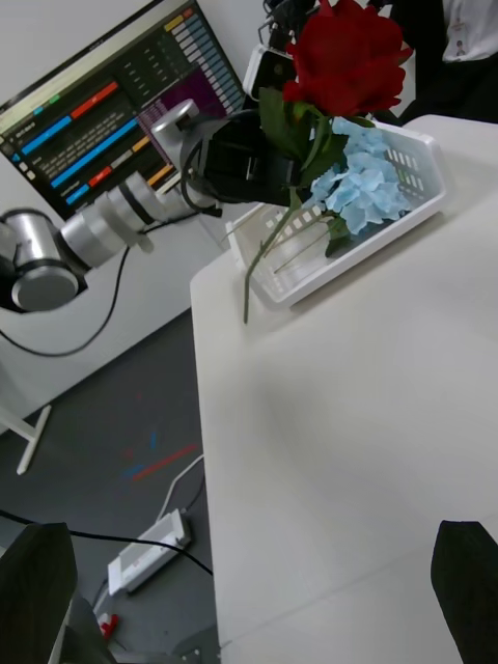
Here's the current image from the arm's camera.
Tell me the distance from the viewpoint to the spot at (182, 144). Around 48.2 centimetres
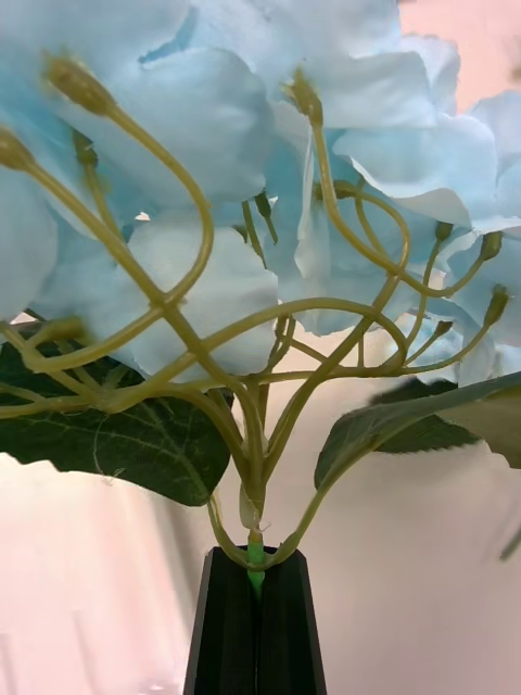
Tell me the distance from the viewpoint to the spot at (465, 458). Around 33.0 centimetres
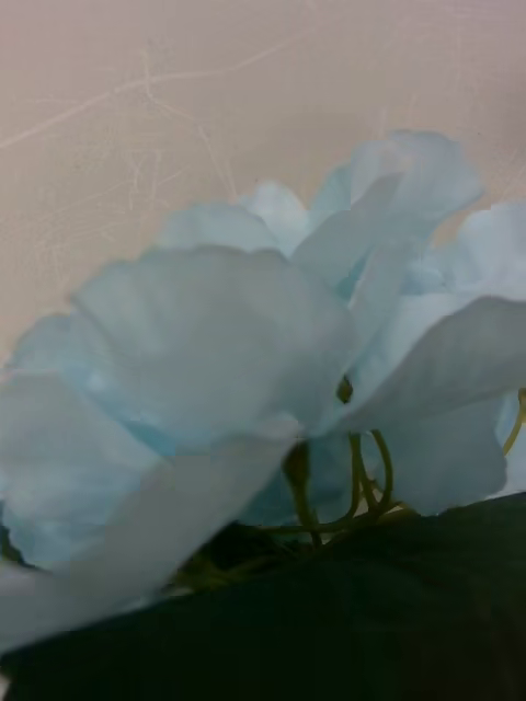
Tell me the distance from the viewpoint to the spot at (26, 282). Around 12.8 centimetres
